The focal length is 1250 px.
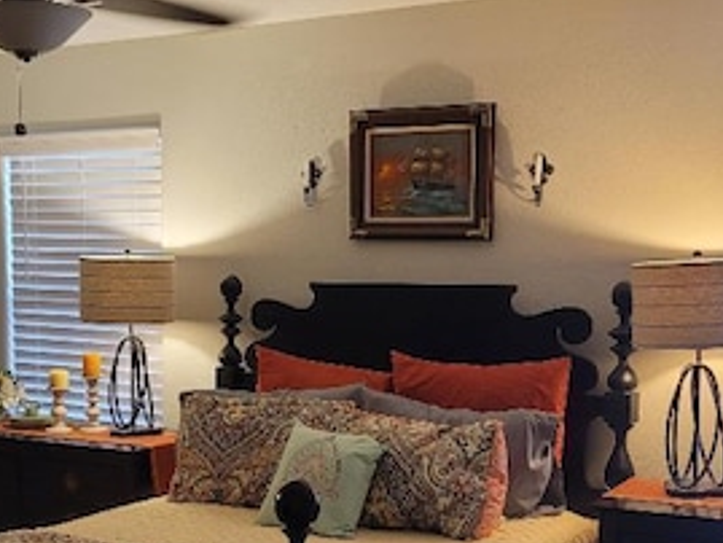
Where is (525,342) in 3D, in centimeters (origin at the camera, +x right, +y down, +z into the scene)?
(56, 25, 438)

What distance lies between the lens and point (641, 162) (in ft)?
14.1

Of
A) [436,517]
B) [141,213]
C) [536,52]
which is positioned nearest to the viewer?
[436,517]

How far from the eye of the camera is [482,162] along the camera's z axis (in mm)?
4502

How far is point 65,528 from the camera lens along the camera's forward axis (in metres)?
3.73

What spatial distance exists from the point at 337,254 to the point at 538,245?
79 cm

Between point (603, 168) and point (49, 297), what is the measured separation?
2557 millimetres

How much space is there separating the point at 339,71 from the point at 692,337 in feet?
5.80

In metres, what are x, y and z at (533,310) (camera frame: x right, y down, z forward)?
(0.60, 0.14, 4.45)

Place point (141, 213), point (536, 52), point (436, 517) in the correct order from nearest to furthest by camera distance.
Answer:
point (436, 517) → point (536, 52) → point (141, 213)

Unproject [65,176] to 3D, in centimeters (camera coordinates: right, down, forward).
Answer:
(-131, -42, 551)

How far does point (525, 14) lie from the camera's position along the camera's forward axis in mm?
4467

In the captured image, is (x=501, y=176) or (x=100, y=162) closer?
(x=501, y=176)

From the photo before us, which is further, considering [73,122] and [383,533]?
[73,122]

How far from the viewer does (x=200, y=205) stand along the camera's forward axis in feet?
16.8

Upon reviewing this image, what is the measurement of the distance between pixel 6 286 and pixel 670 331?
317 centimetres

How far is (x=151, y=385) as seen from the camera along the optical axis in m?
5.28

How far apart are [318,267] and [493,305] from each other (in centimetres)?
76

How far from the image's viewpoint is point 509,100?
14.8 feet

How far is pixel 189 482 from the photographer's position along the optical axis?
13.5 feet

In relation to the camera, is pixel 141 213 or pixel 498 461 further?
pixel 141 213

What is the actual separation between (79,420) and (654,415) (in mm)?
2438

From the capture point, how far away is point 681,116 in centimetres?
423
